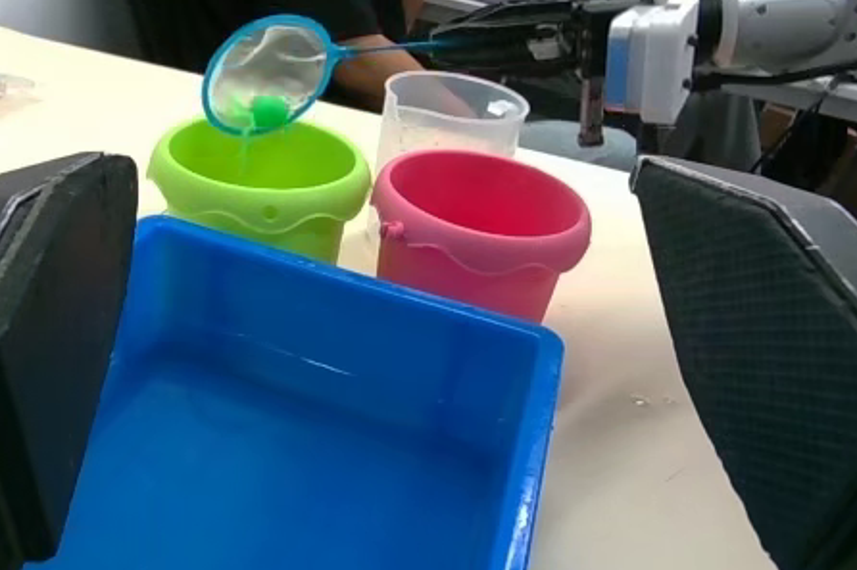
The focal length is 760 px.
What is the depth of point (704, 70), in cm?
38.6
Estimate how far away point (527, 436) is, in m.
0.255
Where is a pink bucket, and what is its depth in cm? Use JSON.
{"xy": [510, 242], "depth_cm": 34.8}
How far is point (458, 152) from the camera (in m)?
0.404
